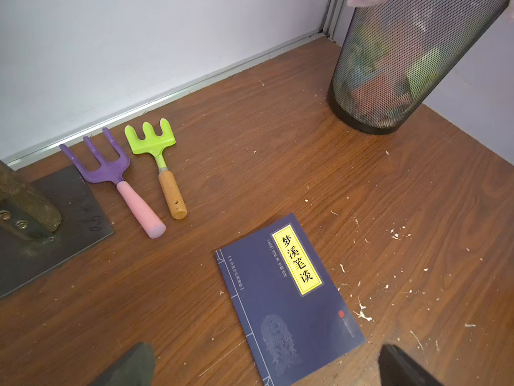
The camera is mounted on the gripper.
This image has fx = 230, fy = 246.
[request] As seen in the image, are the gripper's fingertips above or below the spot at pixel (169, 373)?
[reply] Above
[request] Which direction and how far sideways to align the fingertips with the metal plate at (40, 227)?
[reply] Left by 29.3 cm
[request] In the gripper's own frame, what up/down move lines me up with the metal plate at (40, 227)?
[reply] Down by 5.6 cm
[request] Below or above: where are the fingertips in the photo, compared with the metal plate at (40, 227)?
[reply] Below
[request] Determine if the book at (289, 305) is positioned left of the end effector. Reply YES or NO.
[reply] NO
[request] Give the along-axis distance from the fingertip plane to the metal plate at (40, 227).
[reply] Approximately 19.5 cm
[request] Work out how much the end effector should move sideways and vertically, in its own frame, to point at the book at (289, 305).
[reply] Right by 3.1 cm; down by 15.2 cm
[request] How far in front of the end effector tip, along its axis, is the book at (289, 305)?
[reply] Approximately 16.3 cm
